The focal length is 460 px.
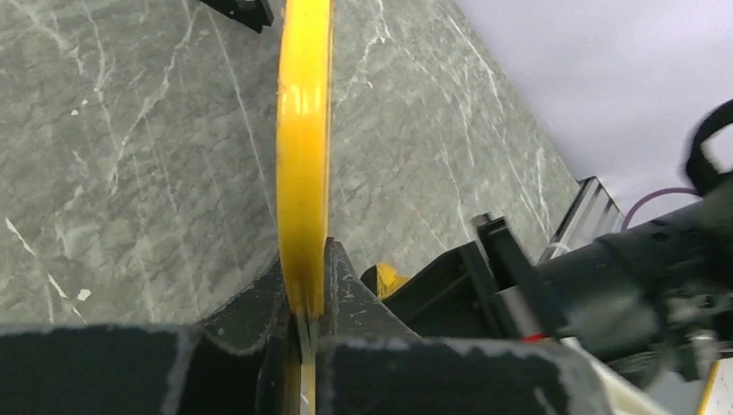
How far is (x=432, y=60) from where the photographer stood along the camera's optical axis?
562mm

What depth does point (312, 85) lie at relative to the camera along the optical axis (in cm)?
6.2

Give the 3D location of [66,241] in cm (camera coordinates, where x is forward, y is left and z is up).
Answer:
(26.4, 18.2, -2.1)

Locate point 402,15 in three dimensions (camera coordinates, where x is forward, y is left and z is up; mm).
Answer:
(557, -44, 237)

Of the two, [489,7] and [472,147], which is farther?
[489,7]

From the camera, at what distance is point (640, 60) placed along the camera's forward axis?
23.69 inches

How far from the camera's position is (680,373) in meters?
0.189

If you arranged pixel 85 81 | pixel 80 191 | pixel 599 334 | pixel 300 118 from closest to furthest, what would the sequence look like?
pixel 300 118 → pixel 599 334 → pixel 80 191 → pixel 85 81

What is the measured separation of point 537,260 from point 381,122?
10.05 inches

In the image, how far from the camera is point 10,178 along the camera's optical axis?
25.6 centimetres

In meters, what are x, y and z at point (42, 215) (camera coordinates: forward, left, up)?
(0.261, 0.195, -0.005)

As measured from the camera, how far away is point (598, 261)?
0.196 metres

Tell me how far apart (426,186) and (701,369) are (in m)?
0.313

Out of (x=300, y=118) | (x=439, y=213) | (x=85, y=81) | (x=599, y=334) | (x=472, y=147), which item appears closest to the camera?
(x=300, y=118)

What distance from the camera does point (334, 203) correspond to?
1.303ft

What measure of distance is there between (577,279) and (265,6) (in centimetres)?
33.3

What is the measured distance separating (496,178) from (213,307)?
1.243 feet

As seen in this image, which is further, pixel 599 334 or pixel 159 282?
pixel 159 282

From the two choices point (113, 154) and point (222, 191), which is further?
point (222, 191)

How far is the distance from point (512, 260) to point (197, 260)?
0.209 m

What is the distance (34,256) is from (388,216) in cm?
28.0

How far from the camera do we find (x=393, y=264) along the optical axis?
16.40 inches

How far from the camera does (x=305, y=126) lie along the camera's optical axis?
0.062 meters
